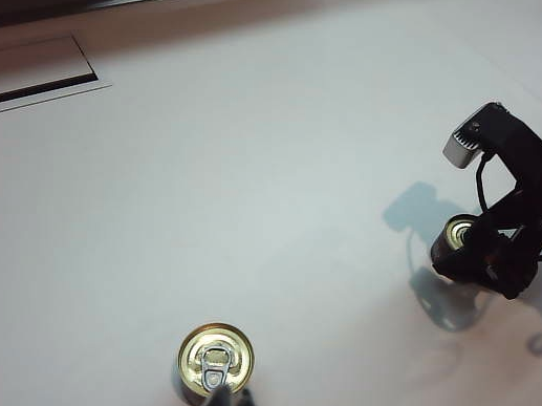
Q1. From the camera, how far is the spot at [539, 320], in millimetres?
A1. 435

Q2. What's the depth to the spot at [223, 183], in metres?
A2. 0.494

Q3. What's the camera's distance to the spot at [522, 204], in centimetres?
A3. 36.7

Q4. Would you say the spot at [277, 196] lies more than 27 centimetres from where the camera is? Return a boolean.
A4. True

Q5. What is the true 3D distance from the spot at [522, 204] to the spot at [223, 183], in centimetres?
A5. 27.6

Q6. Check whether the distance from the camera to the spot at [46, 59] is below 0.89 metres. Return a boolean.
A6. True

